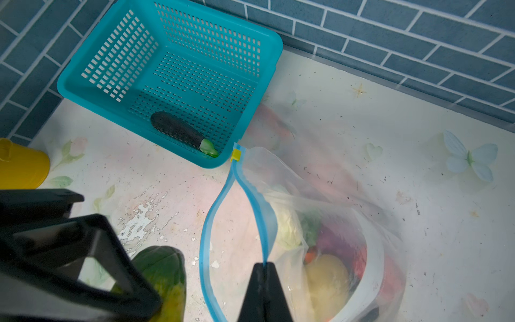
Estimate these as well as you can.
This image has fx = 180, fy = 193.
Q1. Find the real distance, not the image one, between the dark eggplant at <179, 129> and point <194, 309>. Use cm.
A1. About 32.1cm, straight-line.

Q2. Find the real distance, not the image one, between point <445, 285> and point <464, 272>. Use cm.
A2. About 4.4cm, straight-line.

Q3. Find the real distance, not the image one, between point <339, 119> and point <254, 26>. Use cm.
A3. About 24.7cm, straight-line.

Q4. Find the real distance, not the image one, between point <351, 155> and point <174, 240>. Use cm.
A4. About 39.8cm, straight-line.

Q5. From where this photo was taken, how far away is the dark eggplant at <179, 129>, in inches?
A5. It's roughly 14.7in from the lens.

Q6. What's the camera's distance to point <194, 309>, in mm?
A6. About 329mm.

